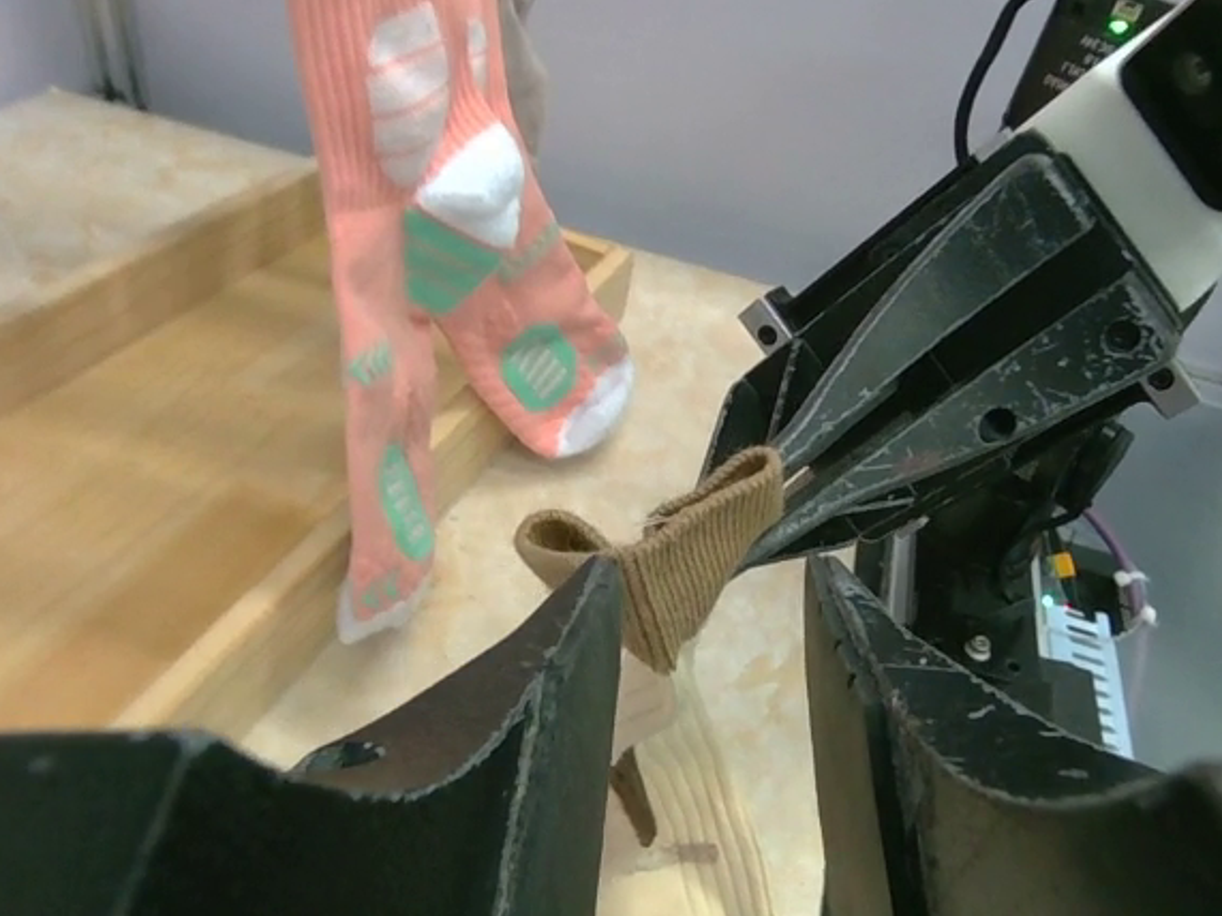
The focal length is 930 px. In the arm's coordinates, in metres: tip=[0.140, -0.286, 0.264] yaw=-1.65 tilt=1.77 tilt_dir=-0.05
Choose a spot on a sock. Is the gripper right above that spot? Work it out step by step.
Sock: at (510, 339)
Where the gripper would land: below the picture
Offset right in the picture ~ -0.079 m
Offset up in the picture ~ 0.310 m
Picture right, in the arm's axes = (cos(yaw), sin(yaw)) = (cos(-1.65), sin(-1.65)) = (-0.079, -0.997)
Picture up, in the arm's axes = (-sin(yaw), cos(yaw)) = (0.997, -0.079)
Move = offset right * picture right + offset up * picture up = -0.079 * (-0.079, -0.997) + 0.310 * (0.997, -0.079) = (0.315, 0.054) m
Target = tip + move = (0.140, -0.286) + (0.315, 0.054) = (0.455, -0.232) m
Length of the move = sqrt(0.315**2 + 0.054**2) = 0.320 m
Lined up (within 0.02 m)? 0.320 >= 0.02, so no
